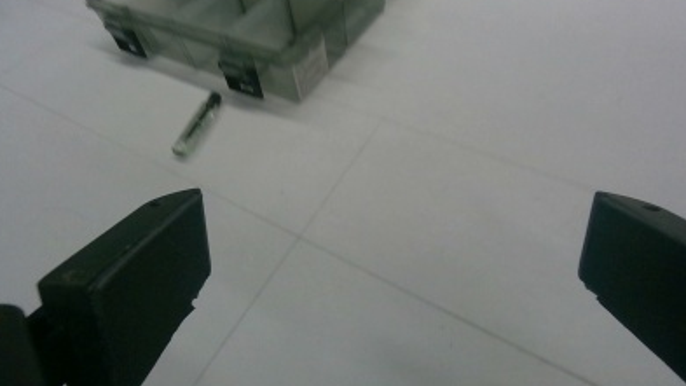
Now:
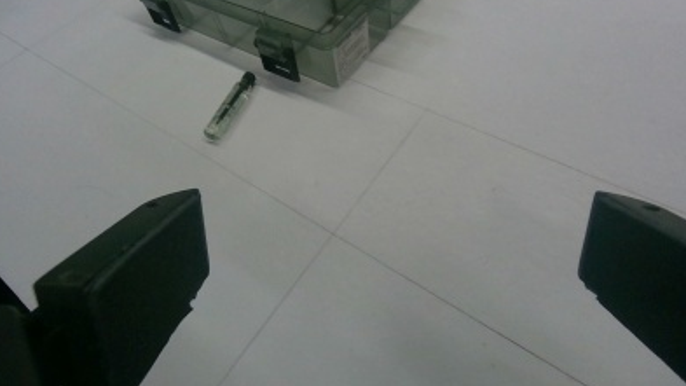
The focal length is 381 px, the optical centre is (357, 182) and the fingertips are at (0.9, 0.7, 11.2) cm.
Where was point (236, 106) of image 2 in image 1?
[203, 125]
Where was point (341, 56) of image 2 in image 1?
[301, 73]
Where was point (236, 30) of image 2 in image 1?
[201, 54]
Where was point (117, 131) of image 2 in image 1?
[85, 154]
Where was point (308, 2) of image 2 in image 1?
[268, 25]
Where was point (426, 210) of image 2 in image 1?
[388, 211]
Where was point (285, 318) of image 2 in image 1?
[256, 320]
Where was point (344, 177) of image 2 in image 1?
[308, 184]
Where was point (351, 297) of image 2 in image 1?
[321, 296]
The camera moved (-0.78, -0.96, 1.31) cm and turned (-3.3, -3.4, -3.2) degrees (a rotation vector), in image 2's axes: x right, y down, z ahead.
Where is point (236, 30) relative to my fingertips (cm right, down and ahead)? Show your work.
Same point in image 1: (201, 54)
Lens distortion: small
Corrected for the turn = (201, 54) rotated by (3.3, 3.4, 3.2) degrees = (232, 24)
Disparity in y = 24 - 30 = -6 px, too small to triangulate
Estimated depth: about 24.7 cm
Right of the camera = (x - centre x) * depth / focal length = (236 - 357) * 24.7 / 381 = -7.8 cm
Down from the camera = (y - centre y) * depth / focal length = (30 - 182) * 24.7 / 381 = -9.9 cm
From the fingertips = (right, down, depth) - fingertips = (-7.8, -9.9, 24.7) - (0.9, 0.7, 11.2) = (-8.7, -10.6, 13.5) cm
Between the fingers? no
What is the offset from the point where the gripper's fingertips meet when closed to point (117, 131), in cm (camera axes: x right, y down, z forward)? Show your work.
Same point in image 1: (85, 154)
Lens distortion: small
Corrected for the turn = (85, 154) rotated by (3.3, 3.4, 3.2) degrees = (119, 119)
Disparity in y = 119 - 131 = -12 px
Pixels from centre = 119 - 182 = -63 px
Depth = (focal length * move down - pixels from centre * move ahead) / disparity = (381 * (-0.96) - (-63) * 1.31) / (-12) = (-365.76 - (-82.53)) / (-12) = -283.23 / (-12) = 23.6 cm
Right of the camera = (x - centre x) * depth / focal length = (117 - 357) * 23.6 / 381 = -14.9 cm
Down from the camera = (y - centre y) * depth / focal length = (131 - 182) * 23.6 / 381 = -3.2 cm
From the fingertips = (right, down, depth) - fingertips = (-14.9, -3.2, 23.6) - (0.9, 0.7, 11.2) = (-15.8, -3.9, 12.4) cm
Between the fingers? no
